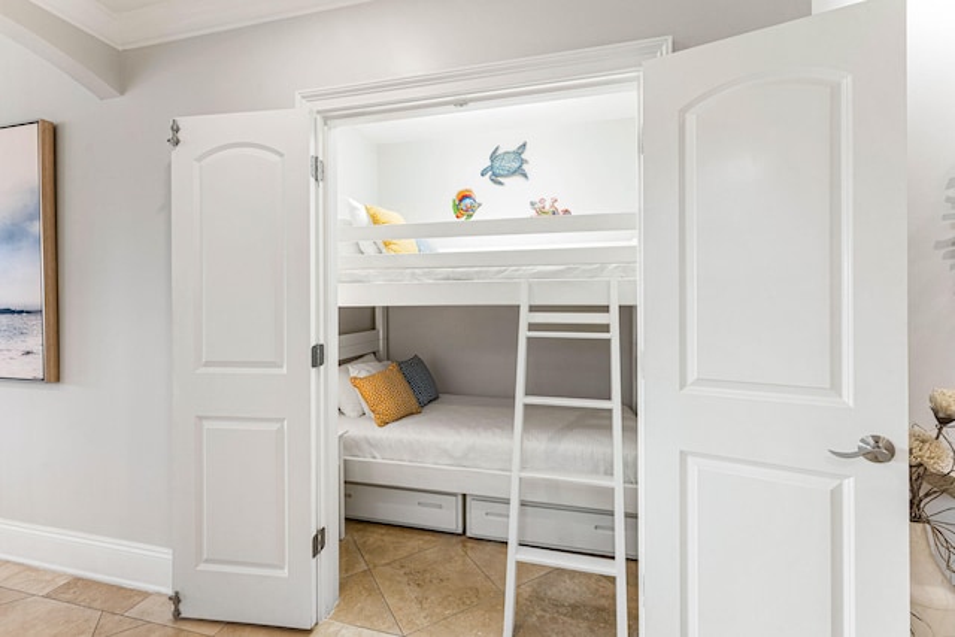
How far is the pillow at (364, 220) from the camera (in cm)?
320.7
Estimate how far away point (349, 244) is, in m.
3.12
